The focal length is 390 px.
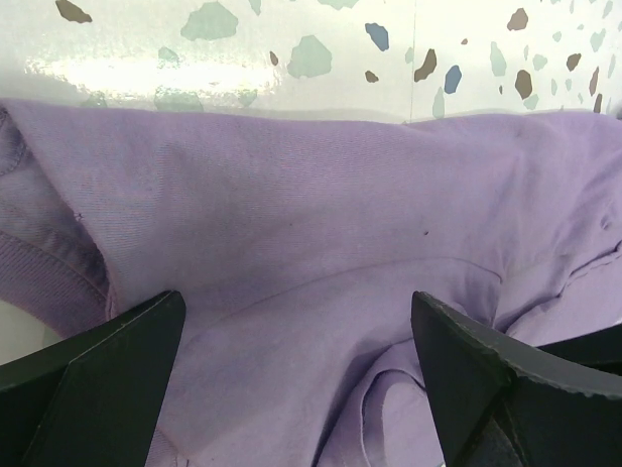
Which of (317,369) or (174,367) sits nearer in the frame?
(174,367)

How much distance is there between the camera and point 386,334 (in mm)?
213

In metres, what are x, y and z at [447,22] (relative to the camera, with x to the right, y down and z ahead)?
(0.069, -0.107, 0.196)

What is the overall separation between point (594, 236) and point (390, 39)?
27.8cm

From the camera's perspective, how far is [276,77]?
154mm

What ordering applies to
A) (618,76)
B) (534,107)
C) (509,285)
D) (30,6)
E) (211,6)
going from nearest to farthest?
(30,6) → (211,6) → (534,107) → (509,285) → (618,76)

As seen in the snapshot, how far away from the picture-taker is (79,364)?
83 millimetres

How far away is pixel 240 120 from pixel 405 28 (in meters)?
0.100

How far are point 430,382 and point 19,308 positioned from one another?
0.129 m

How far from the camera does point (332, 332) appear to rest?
18.7 centimetres

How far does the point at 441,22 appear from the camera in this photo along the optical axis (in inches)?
7.65

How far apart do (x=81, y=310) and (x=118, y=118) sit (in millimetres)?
62

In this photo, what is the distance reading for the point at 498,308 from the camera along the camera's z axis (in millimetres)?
277

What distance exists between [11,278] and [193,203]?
2.21 inches

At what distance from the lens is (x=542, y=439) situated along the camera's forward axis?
0.063 m

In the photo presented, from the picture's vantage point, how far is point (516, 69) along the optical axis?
9.32 inches

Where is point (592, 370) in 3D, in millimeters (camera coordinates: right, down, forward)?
(54, 26, 73)

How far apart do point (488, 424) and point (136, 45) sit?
0.144 metres

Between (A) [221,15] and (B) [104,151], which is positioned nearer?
(B) [104,151]

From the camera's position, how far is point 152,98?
0.432ft

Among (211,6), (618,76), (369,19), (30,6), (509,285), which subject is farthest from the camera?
(618,76)

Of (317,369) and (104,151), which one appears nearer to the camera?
(104,151)

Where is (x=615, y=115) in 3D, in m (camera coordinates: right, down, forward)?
(0.261, -0.101, 0.329)
